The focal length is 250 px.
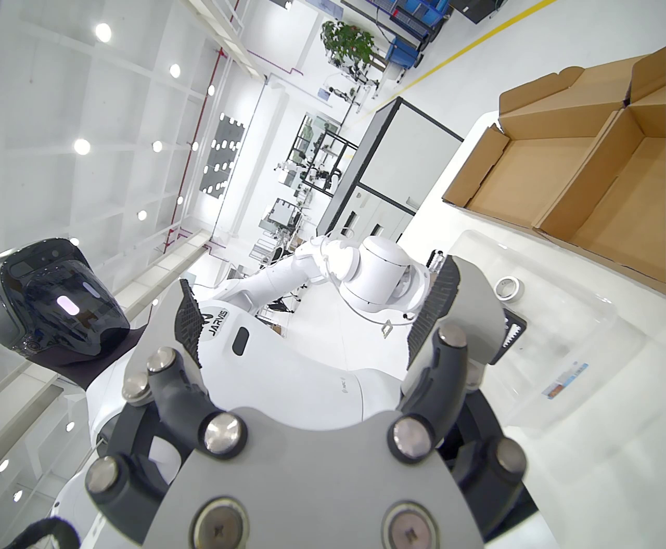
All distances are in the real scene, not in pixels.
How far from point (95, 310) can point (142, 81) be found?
4.691 m

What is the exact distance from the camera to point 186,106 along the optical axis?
4.648m

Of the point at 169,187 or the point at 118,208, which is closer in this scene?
the point at 118,208

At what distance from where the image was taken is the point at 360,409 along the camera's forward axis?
0.465 m

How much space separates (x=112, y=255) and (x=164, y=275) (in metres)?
1.085

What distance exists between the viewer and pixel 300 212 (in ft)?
15.418

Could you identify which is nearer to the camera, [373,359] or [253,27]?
[373,359]

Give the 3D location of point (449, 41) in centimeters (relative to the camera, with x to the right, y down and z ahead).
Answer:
(182.3, -313.9, 321.0)

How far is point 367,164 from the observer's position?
1.026 m

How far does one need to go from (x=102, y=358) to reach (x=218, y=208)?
6.100 meters

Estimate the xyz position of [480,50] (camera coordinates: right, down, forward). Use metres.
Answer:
(1.658, -2.226, 2.339)

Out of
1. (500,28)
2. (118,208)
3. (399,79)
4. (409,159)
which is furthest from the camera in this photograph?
(399,79)

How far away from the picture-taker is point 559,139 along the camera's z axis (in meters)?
0.464

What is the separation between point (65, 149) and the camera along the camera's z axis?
292.2 centimetres

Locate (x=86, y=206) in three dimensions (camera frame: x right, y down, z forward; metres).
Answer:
(-3.431, -0.900, 3.586)

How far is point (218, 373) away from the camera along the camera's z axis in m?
0.374

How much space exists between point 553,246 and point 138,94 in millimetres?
5024

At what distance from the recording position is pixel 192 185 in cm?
562.6

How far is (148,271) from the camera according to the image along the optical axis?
5.403m

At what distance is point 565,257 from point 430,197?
0.538 m

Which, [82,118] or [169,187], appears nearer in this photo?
[82,118]

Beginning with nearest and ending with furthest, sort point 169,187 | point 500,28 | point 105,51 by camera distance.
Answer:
point 500,28
point 105,51
point 169,187

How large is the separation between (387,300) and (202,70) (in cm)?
612.3
